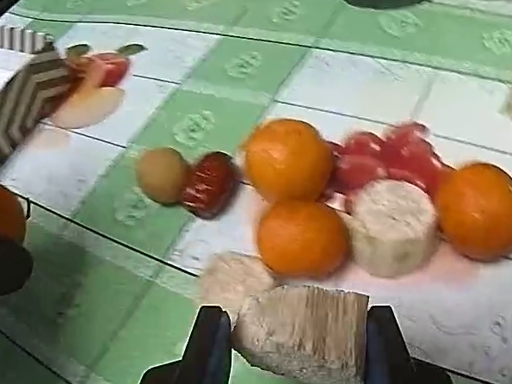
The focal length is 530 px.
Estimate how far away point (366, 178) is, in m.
0.21
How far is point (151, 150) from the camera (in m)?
0.21
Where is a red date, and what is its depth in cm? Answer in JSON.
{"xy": [213, 181], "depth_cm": 20.6}
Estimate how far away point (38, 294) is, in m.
0.20
